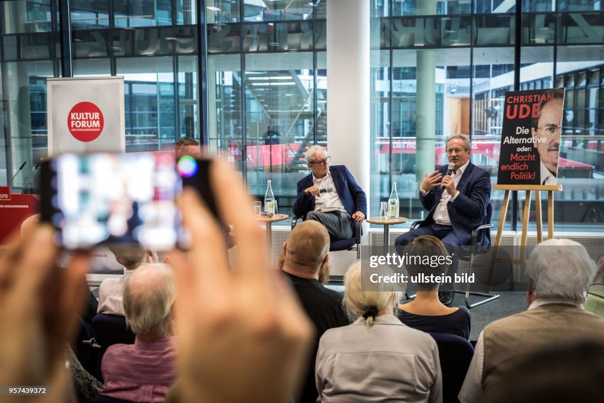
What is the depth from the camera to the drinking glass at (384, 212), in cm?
516.0
